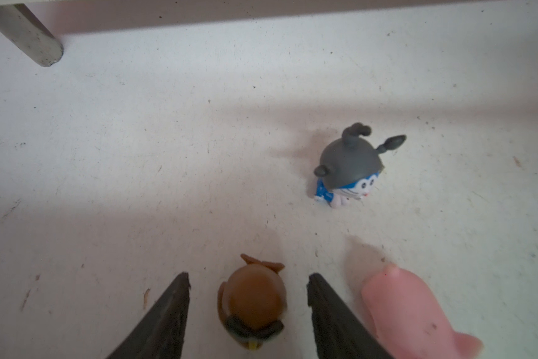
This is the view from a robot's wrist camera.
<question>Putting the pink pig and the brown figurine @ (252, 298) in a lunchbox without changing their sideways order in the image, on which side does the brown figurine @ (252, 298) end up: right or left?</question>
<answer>left</answer>
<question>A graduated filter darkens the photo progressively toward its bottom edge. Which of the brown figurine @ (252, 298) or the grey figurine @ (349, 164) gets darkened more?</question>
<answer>the brown figurine</answer>
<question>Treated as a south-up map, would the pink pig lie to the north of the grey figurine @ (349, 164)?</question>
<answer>yes</answer>
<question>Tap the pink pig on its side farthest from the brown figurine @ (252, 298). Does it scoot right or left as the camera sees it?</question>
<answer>left</answer>
